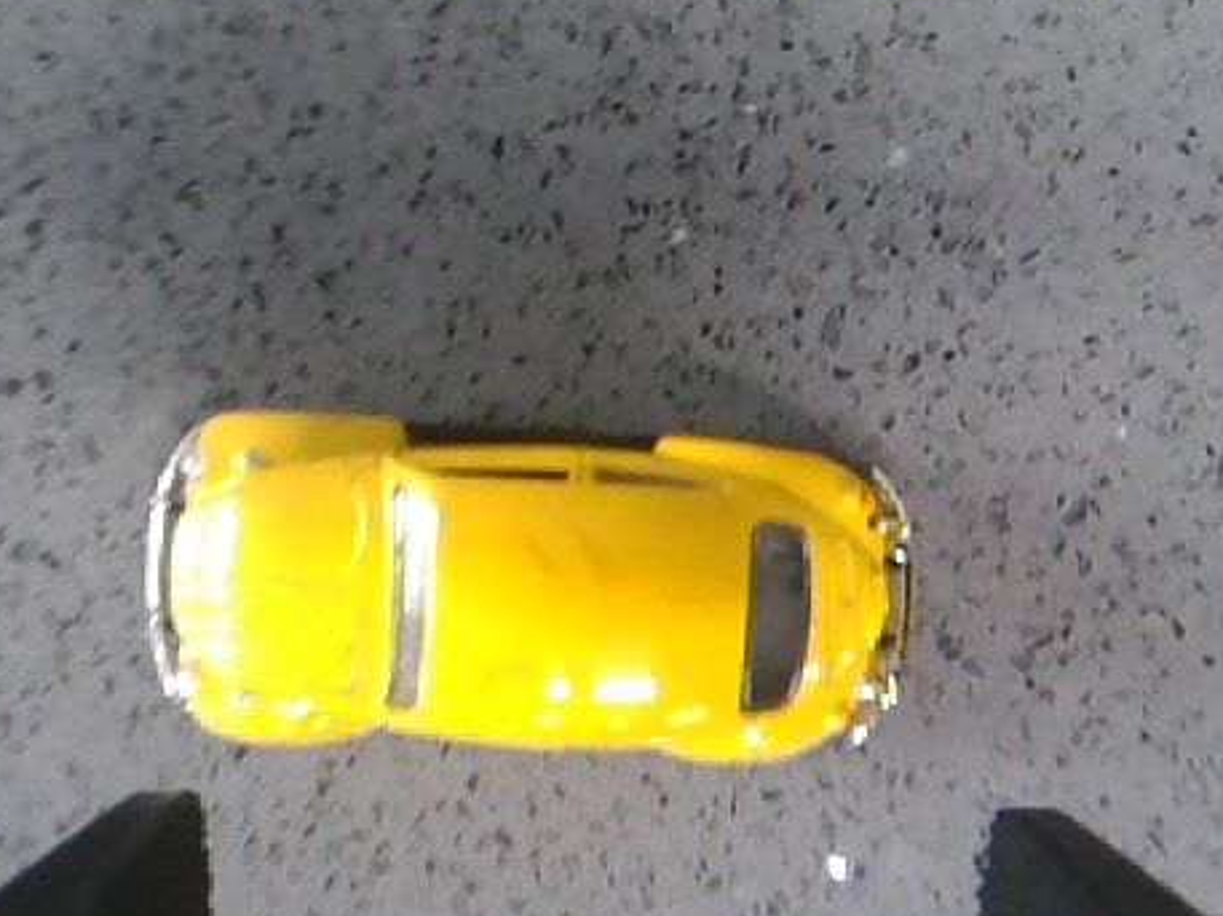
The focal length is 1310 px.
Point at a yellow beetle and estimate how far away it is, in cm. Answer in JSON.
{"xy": [694, 595], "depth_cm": 17.6}
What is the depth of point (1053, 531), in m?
0.212
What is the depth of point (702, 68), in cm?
20.4
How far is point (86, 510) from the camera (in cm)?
20.8
